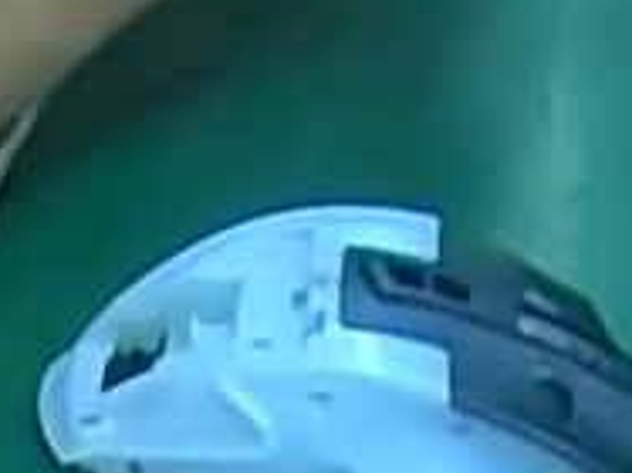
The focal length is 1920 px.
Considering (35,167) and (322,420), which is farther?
(35,167)

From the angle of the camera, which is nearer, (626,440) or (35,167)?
(626,440)

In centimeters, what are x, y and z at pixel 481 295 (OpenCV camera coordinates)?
(3.1, 1.1, 36.8)

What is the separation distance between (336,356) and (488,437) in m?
0.03

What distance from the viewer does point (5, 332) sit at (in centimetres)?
40.3

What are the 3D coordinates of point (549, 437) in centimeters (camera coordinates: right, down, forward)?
(4.3, 3.8, 36.1)

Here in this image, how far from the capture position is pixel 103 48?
1.448 ft

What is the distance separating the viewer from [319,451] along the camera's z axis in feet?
1.15

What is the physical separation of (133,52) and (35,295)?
67 mm

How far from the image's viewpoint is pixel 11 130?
1.473ft

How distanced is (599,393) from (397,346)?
4.2 centimetres

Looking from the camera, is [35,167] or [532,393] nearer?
[532,393]

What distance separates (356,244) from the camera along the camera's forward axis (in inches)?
14.87

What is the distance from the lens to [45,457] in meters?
0.37

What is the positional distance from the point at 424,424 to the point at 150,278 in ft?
0.21

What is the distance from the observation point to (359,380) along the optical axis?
0.35 m

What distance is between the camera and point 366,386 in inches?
13.92

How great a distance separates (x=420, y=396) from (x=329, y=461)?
0.02 m

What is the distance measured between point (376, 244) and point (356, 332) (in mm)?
27

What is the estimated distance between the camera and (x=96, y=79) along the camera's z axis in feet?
1.47

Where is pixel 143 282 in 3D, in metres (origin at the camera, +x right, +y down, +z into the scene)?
(-0.034, 0.009, 0.382)
